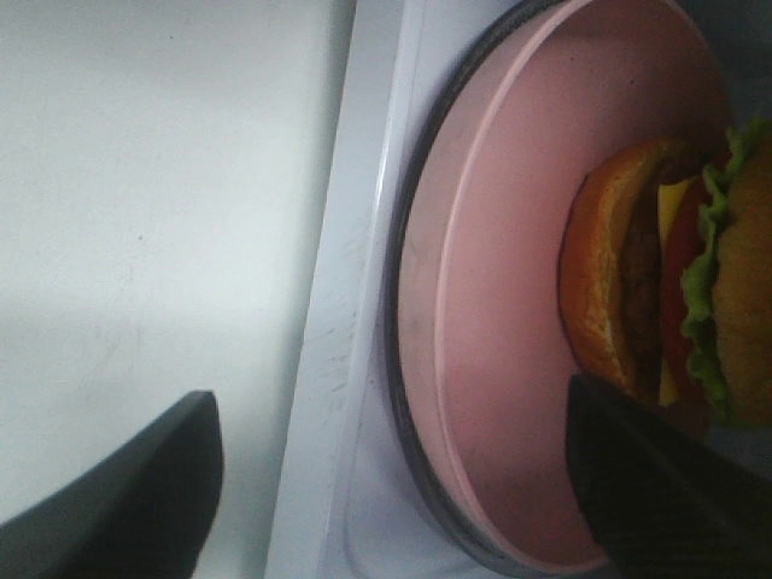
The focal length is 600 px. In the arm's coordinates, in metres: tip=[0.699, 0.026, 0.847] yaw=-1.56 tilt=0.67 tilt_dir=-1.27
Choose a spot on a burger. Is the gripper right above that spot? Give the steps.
Burger: at (644, 284)
Going straight down, the gripper lands at: (196, 316)
Offset right in the image: about 0.149 m
Offset up in the image: about 0.005 m
Image right, in the arm's axes = (cos(yaw), sin(yaw)) = (cos(-1.56), sin(-1.56)) = (0.011, -1.000)
Image up, in the arm's axes = (-sin(yaw), cos(yaw)) = (1.000, 0.011)
Move = offset right * image right + offset up * image up = 0.149 * (0.011, -1.000) + 0.005 * (1.000, 0.011) = (0.007, -0.149) m
New position = tip + move = (0.699, 0.026) + (0.007, -0.149) = (0.706, -0.123) m
Length of the move = sqrt(0.007^2 + (-0.149)^2) = 0.149 m
Lined up (within 0.02 m)? 0.149 >= 0.02, so no
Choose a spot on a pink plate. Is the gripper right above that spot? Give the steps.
Pink plate: at (483, 290)
Going straight down, the gripper lands at: (196, 316)
Offset right in the image: about 0.099 m
Offset up in the image: about 0.002 m
Image right, in the arm's axes = (cos(yaw), sin(yaw)) = (cos(-1.56), sin(-1.56)) = (0.011, -1.000)
Image up, in the arm's axes = (-sin(yaw), cos(yaw)) = (1.000, 0.011)
Move = offset right * image right + offset up * image up = 0.099 * (0.011, -1.000) + 0.002 * (1.000, 0.011) = (0.003, -0.099) m
New position = tip + move = (0.699, 0.026) + (0.003, -0.099) = (0.702, -0.073) m
Length of the move = sqrt(0.003^2 + (-0.099)^2) = 0.099 m
Lined up (within 0.02 m)? 0.099 >= 0.02, so no
